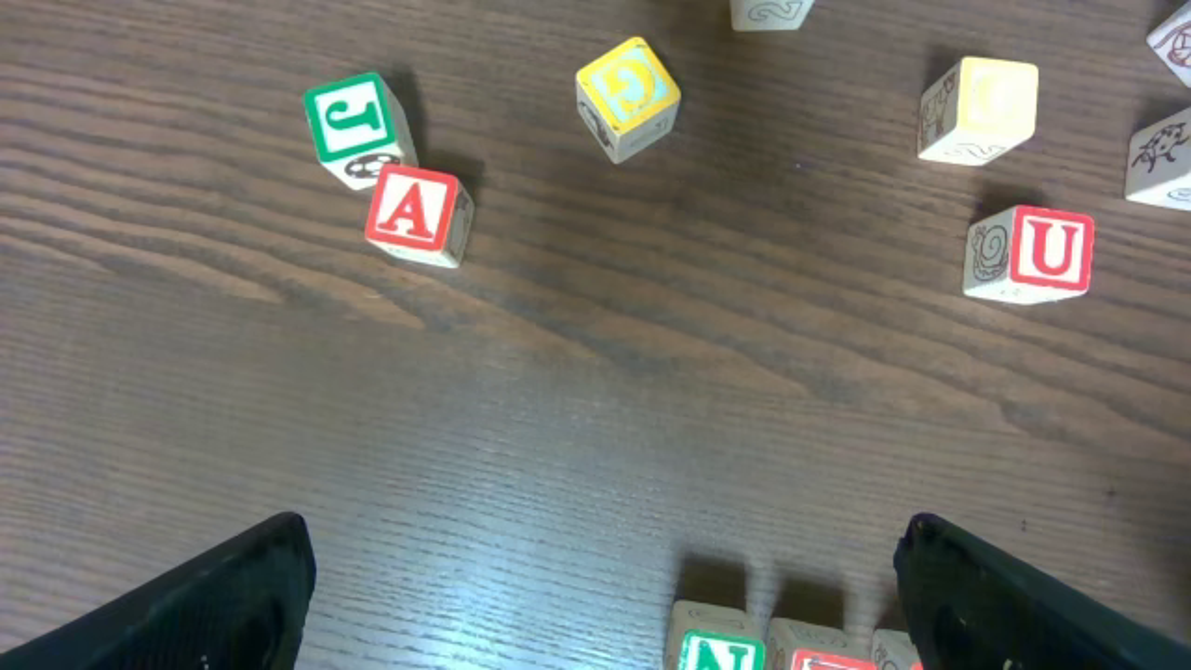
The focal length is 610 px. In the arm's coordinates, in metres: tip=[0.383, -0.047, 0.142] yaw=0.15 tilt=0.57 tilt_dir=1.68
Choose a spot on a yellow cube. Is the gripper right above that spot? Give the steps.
Yellow cube: pixel (981, 101)
Spot straight below the gripper: (588, 460)
Gap right in the image ≈ 0.147 m
Gap up in the image ≈ 0.139 m
Image right, in the arm's axes = (cos(yaw), sin(yaw)) = (cos(0.15), sin(0.15)) = (0.989, 0.149)
Image up, in the arm's axes = (-sin(yaw), cos(yaw)) = (-0.149, 0.989)
Move = gap right * image right + gap up * image up = 0.147 * (0.989, 0.149) + 0.139 * (-0.149, 0.989) = (0.125, 0.159) m
Goal = tip + move = (0.383, -0.047) + (0.125, 0.159) = (0.508, 0.112) m
Distance to move = sqrt(0.125^2 + 0.159^2) = 0.202 m
Lined up (within 0.02 m)? 0.202 >= 0.02, so no
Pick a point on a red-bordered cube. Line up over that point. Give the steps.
Red-bordered cube: pixel (419, 216)
Spot straight below the gripper: (588, 460)
Gap right in the image ≈ -0.064 m
Gap up in the image ≈ 0.091 m
Image right, in the arm's axes = (cos(yaw), sin(yaw)) = (cos(0.15), sin(0.15)) = (0.989, 0.149)
Image up, in the arm's axes = (-sin(yaw), cos(yaw)) = (-0.149, 0.989)
Move = gap right * image right + gap up * image up = -0.064 * (0.989, 0.149) + 0.091 * (-0.149, 0.989) = (-0.077, 0.080) m
Goal = tip + move = (0.383, -0.047) + (-0.077, 0.080) = (0.306, 0.033) m
Distance to move = sqrt((-0.077)^2 + 0.080^2) = 0.111 m
Lined up to begin with (within 0.02 m)? 0.111 >= 0.02, so no
